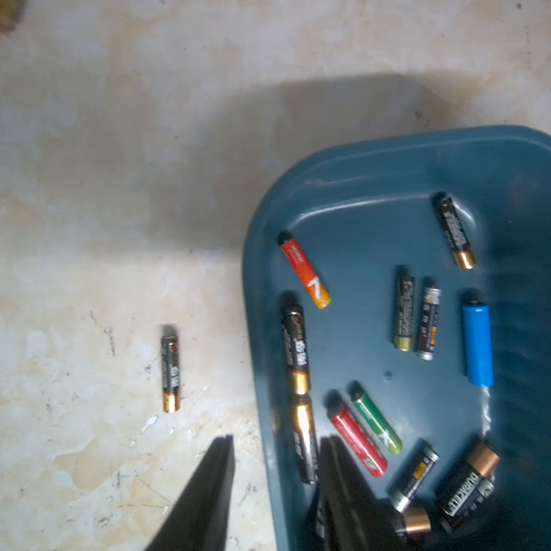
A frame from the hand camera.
Along the viewing direction, how far away is the red battery at [343, 419]?
Options: 12.4 cm | 18.9 cm
18.9 cm
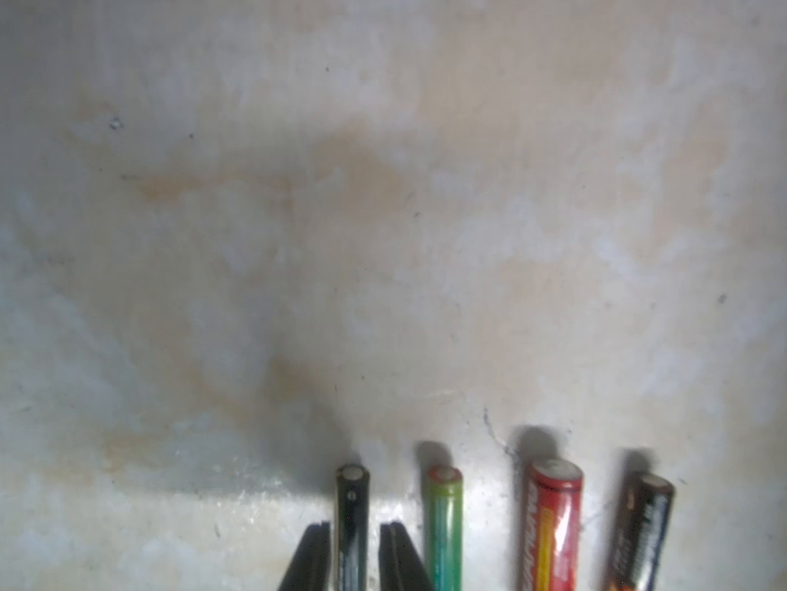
Along the viewing direction, how far away is the red battery at [555, 477]?
Options: 45.5 cm | 4.7 cm | 10.0 cm | 21.3 cm
10.0 cm
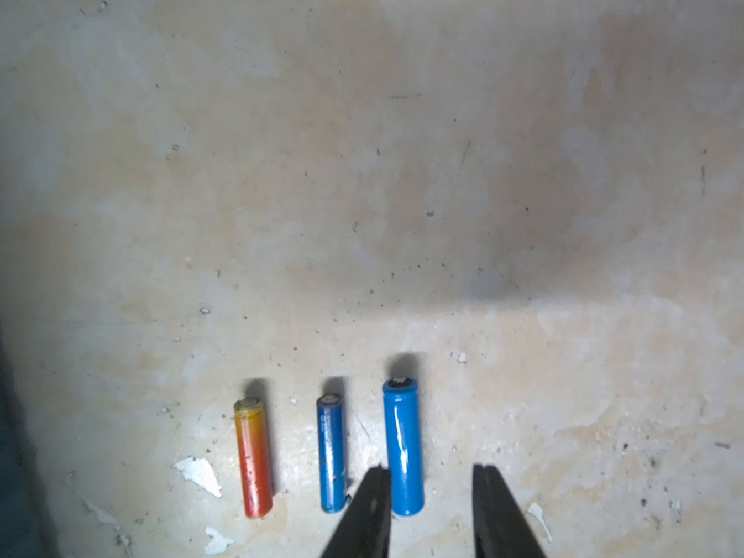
Along the viewing direction, how far away is the bright blue battery at [399, 388]?
Options: 14.1 cm | 9.1 cm | 3.8 cm | 5.9 cm
14.1 cm
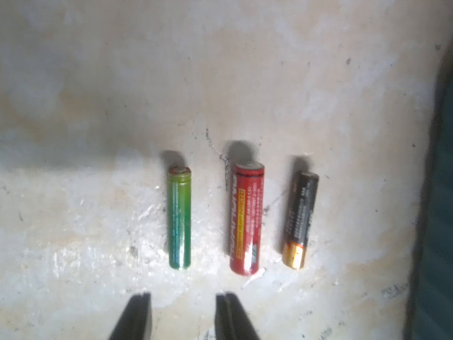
Along the viewing direction, how far away is the red battery at [247, 193]?
Options: 6.7 cm | 13.3 cm
13.3 cm
